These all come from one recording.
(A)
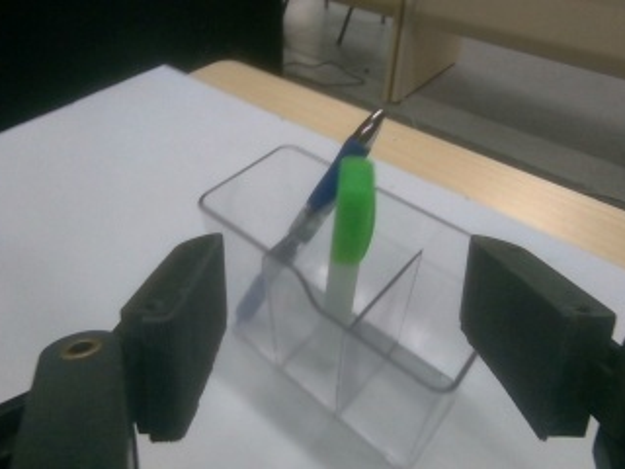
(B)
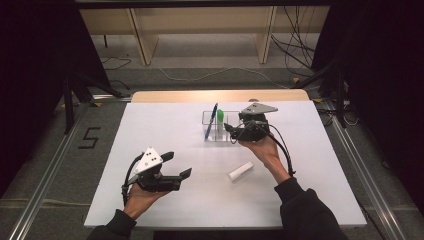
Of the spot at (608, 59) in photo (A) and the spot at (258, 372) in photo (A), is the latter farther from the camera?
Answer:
No.
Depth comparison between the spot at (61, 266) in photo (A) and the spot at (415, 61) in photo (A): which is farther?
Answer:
The spot at (415, 61) in photo (A).
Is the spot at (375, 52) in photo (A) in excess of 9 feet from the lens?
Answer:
No.
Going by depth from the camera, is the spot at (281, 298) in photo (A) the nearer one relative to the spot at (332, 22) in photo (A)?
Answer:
Yes.
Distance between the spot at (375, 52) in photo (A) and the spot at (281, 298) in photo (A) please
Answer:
About 7.1 feet.
